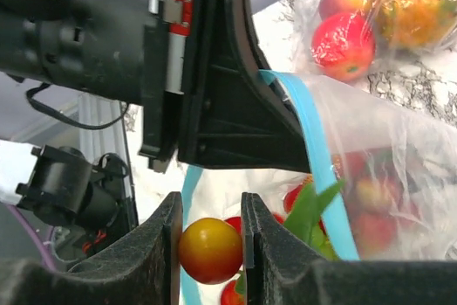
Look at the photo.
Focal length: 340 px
For a two-finger grasp, how wide is the red fruit @ x=344, y=43? (in centimetres) Answer in JSON.
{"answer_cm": 7.3}
Estimate how far from the lens the red fruit @ x=344, y=43 is. (in centimetres) Answer in JSON.
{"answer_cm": 40.8}
